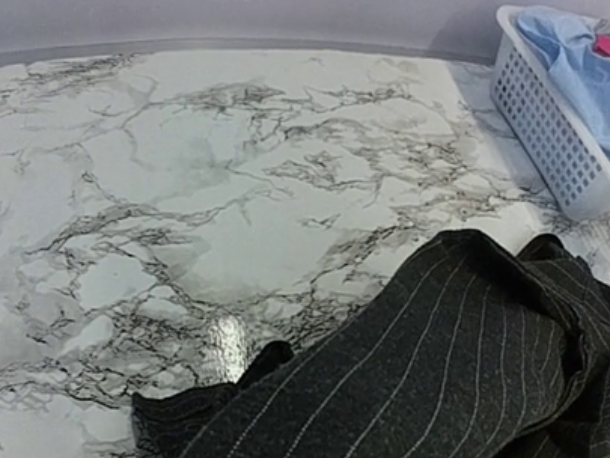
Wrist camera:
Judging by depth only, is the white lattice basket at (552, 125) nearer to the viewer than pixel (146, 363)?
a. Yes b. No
b.
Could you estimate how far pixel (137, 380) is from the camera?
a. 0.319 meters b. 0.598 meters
a.
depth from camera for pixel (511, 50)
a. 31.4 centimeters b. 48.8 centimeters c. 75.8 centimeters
b.
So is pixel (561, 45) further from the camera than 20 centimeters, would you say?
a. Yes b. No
a.
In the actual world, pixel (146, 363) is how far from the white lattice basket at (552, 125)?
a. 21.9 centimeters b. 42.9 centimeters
b.
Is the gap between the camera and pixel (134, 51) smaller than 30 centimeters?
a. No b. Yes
a.
